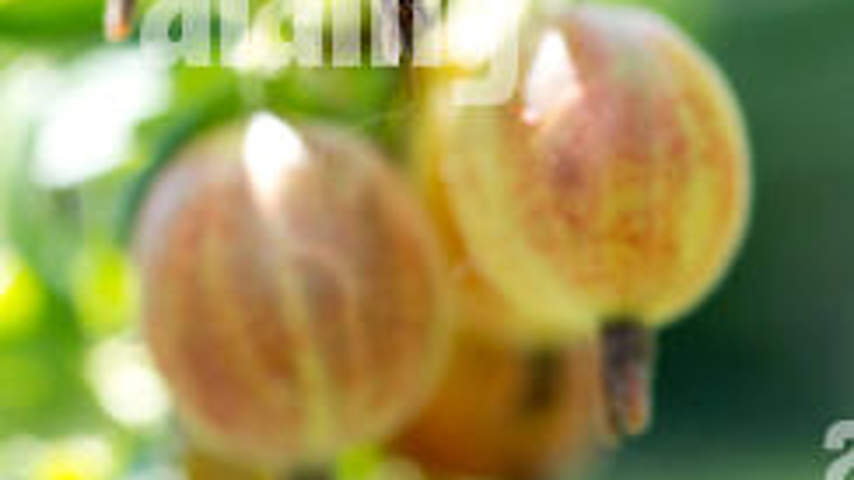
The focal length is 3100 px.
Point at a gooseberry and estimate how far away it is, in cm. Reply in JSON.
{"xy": [292, 292], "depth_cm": 18.0}
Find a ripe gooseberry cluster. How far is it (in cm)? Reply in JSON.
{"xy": [491, 197], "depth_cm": 17.1}
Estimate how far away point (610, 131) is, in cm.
16.7
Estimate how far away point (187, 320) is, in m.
0.181
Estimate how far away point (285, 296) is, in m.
0.180
